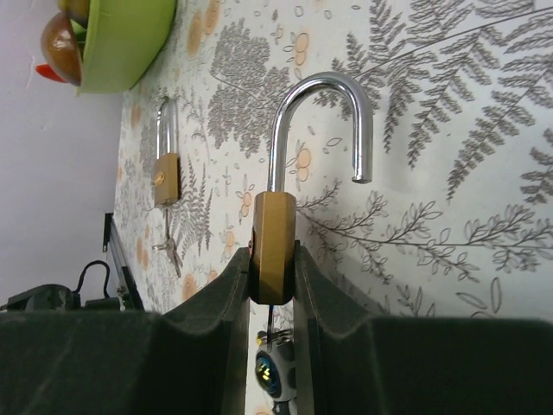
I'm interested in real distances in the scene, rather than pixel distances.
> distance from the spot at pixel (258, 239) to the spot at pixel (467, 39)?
~9.2 centimetres.
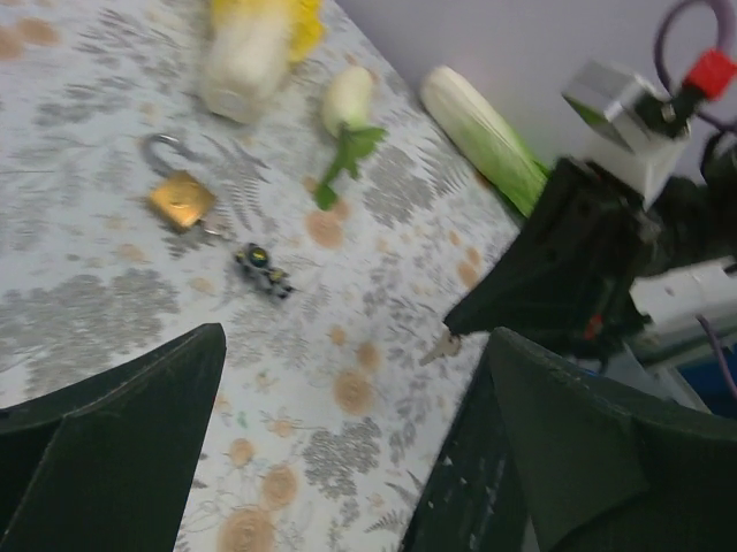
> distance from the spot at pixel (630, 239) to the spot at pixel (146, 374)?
~25.5 centimetres.
